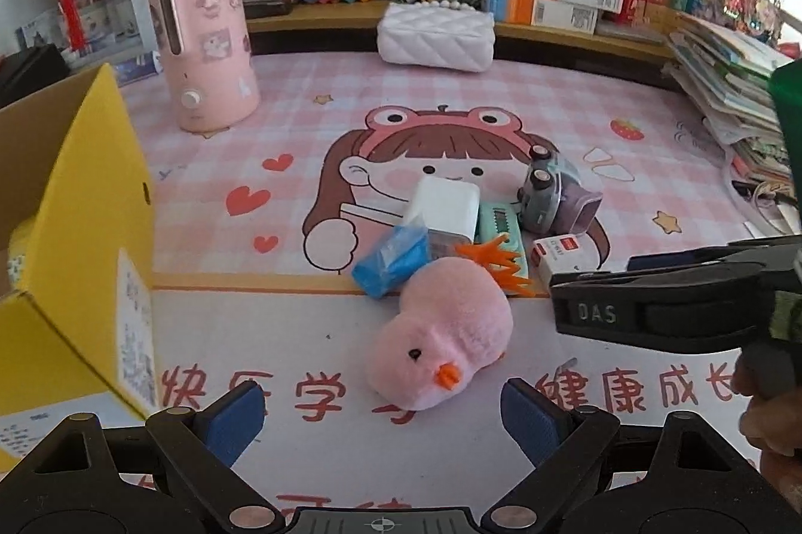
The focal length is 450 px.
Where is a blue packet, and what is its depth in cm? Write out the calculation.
Position in the image: (391, 261)
Edge pixels: (360, 287), (428, 230)
Size in the image = √((428 - 360)² + (287 - 230)²) = 89 px
Actual size ≈ 4.8 cm
Distance from the camera = focal length × actual size / size in the image = 450 × 4.8 / 89 = 24.3 cm
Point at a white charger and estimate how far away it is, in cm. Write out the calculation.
Position in the image: (446, 208)
Edge pixels: (405, 212), (476, 225)
Size in the image = √((476 - 405)² + (225 - 212)²) = 72 px
Actual size ≈ 4.2 cm
Distance from the camera = focal length × actual size / size in the image = 450 × 4.2 / 72 = 26.2 cm
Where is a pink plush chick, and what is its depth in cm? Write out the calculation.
Position in the image: (443, 336)
Edge pixels: (372, 389), (496, 281)
Size in the image = √((496 - 372)² + (389 - 281)²) = 164 px
Actual size ≈ 7.3 cm
Distance from the camera = focal length × actual size / size in the image = 450 × 7.3 / 164 = 20.0 cm
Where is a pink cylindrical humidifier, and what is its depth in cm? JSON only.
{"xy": [204, 40], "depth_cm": 30.7}
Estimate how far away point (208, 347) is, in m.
0.229
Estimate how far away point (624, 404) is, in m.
0.203
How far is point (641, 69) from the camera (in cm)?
47.3
